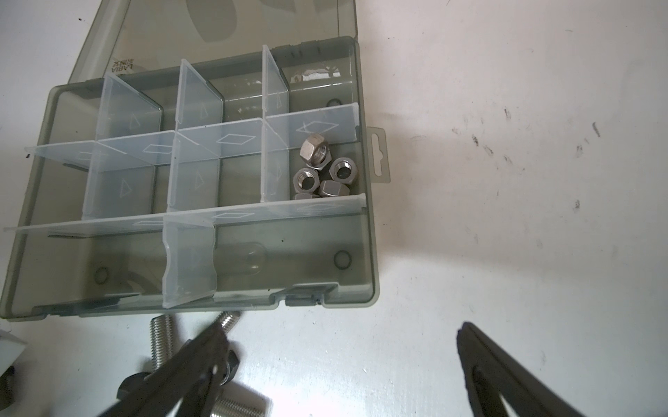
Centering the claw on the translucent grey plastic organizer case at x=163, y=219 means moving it thirteen centimetres to the left and zero centimetres up.
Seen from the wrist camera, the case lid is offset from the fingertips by twenty-five centimetres to the left.
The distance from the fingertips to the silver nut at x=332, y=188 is twelve centimetres.
